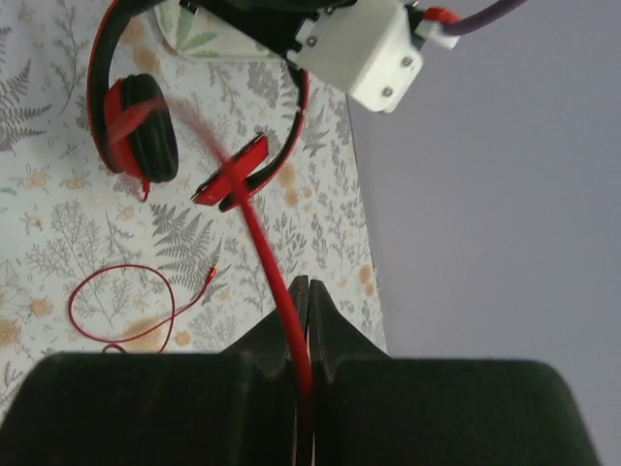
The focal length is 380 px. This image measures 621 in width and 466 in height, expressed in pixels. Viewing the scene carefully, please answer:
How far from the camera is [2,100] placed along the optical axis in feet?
1.18

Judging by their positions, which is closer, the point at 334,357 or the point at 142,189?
the point at 334,357

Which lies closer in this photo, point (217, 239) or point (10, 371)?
point (10, 371)

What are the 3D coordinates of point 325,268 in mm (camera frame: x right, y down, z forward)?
(27, 57, 704)

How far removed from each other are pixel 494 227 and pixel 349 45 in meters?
0.50

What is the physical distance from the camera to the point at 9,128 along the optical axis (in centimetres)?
36.5

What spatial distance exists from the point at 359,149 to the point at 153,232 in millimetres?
435

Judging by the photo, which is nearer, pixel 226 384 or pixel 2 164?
pixel 226 384

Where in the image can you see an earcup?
(234, 175)

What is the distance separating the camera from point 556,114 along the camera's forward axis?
1.683ft

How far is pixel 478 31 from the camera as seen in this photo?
1.778 feet

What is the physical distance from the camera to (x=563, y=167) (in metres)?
0.53

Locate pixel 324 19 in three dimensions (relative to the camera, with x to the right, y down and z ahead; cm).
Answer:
(0.8, -13.1, 22.8)

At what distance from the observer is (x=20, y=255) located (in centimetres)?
38.1

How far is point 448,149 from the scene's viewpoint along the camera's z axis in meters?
0.63

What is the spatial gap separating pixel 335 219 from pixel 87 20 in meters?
0.46

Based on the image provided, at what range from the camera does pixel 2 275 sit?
37.2 centimetres

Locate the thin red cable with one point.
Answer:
(260, 234)

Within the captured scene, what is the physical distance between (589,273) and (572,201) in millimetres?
111
